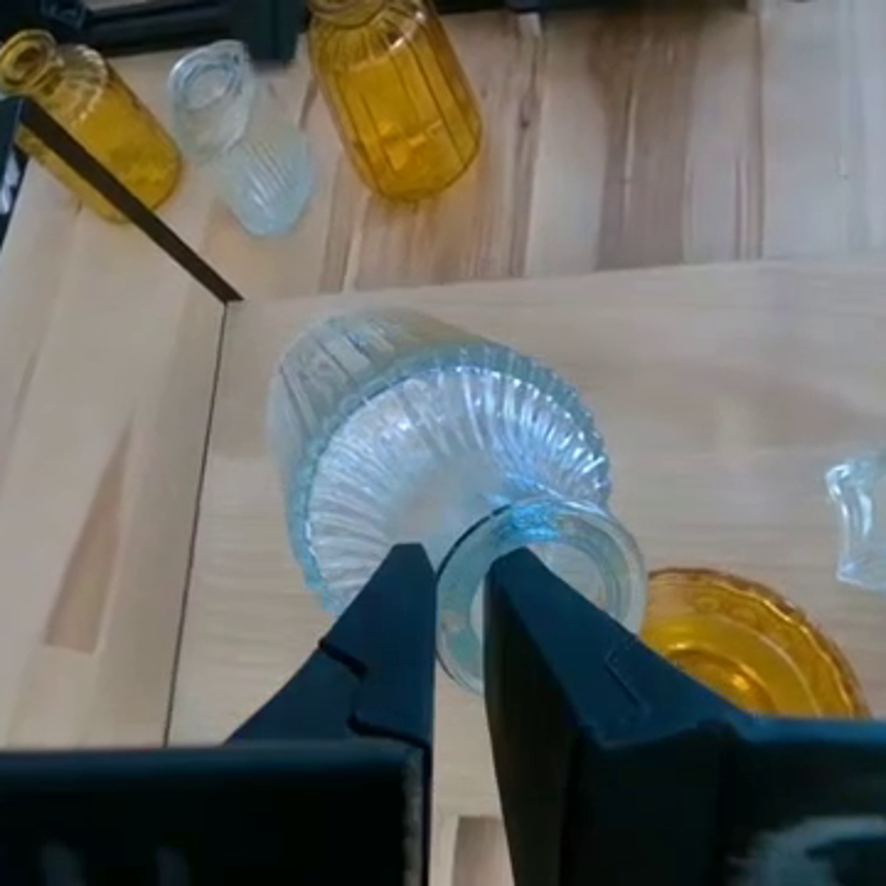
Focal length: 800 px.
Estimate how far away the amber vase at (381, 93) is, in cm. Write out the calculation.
Physical size ≈ 5.9 cm
Endpoints: (334, 113), (459, 62)
Size in pixels = √((459 - 334)² + (113 - 62)²) = 135 px
Depth = focal length × physical size / size in pixels = 800 × 5.9 / 135 = 35.0 cm
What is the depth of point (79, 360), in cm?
43.2
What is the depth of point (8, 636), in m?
0.394
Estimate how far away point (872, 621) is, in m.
0.245
